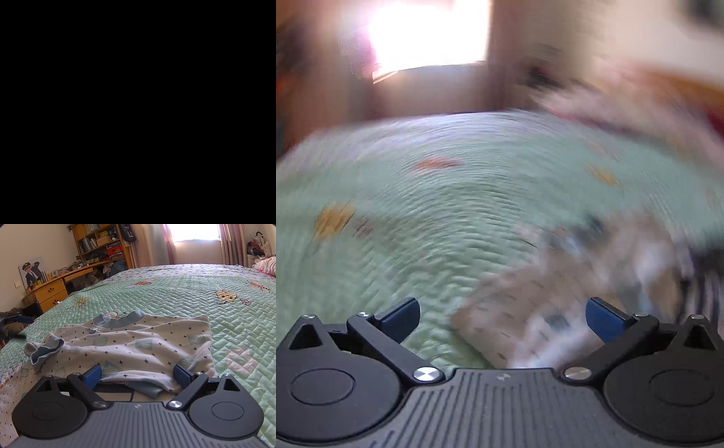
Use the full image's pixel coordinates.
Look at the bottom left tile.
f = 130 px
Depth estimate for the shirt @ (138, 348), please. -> Depth: 18.4 cm.
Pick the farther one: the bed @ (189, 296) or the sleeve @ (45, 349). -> The bed, it's more distant.
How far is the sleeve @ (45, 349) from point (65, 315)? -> Around 34.1 cm, point to point.
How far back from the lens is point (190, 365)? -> Somewhere near 13.9 cm.
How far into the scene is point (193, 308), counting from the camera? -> 27.3 cm.
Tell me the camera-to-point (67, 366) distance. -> The camera is 16.0 cm from point (67, 366).
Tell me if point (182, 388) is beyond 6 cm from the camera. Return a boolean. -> True
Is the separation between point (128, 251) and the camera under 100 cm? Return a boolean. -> False
